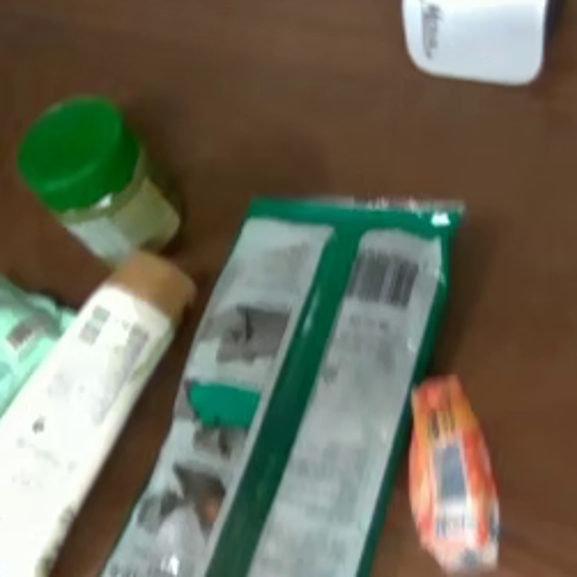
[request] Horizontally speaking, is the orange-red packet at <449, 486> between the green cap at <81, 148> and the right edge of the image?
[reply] yes
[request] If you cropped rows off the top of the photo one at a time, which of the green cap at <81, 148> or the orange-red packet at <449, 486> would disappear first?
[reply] the green cap
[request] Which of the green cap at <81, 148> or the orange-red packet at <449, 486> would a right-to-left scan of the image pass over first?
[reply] the orange-red packet
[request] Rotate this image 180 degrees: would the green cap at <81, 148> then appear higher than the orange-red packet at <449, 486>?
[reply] no
